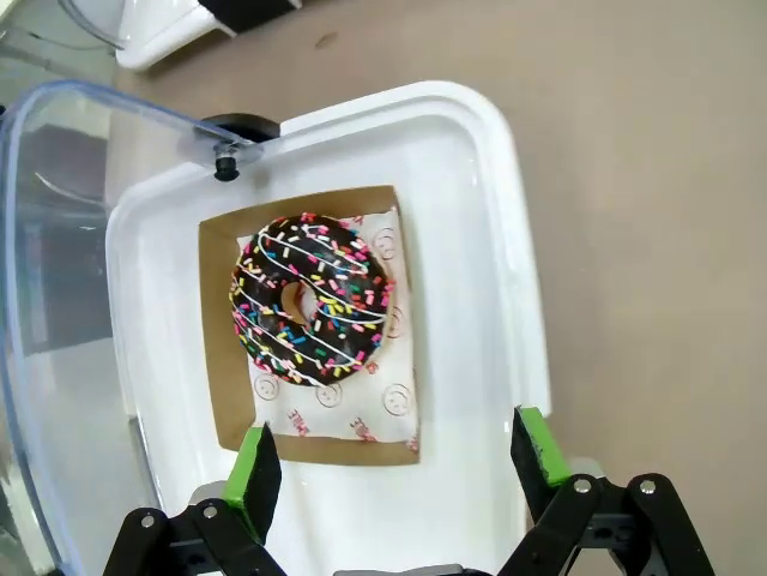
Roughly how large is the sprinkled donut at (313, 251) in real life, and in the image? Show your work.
Actual size ≈ 8.9 cm
Opposite edges: (290, 381), (327, 218)
Size in the image = sqrt((327 - 290)^2 + (381 - 218)^2) = 167 px
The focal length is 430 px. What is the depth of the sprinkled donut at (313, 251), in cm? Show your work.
Depth = focal length * actual size / size in the image = 430 * 8.9 / 167 = 22.9 cm
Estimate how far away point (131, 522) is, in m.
0.083
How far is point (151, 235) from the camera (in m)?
0.306
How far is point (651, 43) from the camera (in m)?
0.193
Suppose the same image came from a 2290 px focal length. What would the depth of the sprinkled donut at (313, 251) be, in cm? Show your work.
Depth = focal length * actual size / size in the image = 2290 * 8.9 / 167 = 122.0 cm
